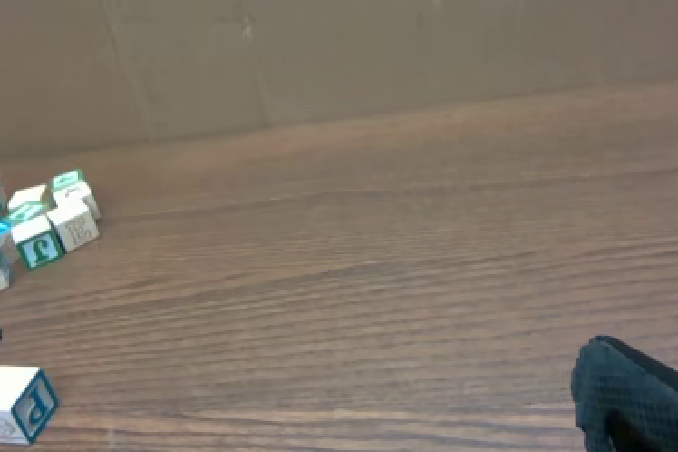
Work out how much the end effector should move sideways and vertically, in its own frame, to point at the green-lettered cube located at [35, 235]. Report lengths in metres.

0.214m to the left, 0.193m down

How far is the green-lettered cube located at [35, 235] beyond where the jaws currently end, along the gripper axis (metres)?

0.334m

